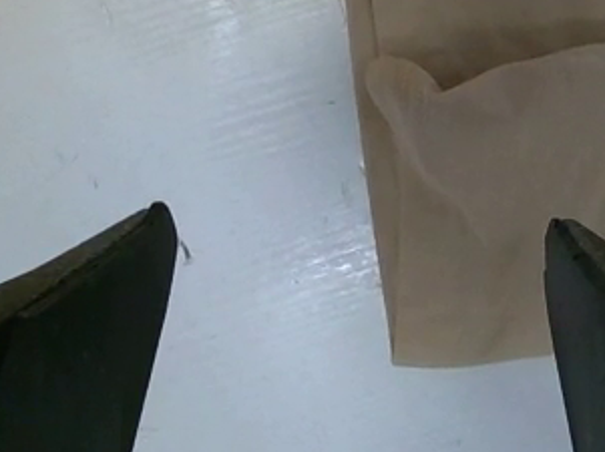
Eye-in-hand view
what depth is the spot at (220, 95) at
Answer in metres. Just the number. 0.276
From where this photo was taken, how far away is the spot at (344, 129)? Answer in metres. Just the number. 0.274
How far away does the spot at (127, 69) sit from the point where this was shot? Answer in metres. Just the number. 0.278
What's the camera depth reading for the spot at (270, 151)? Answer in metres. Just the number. 0.281
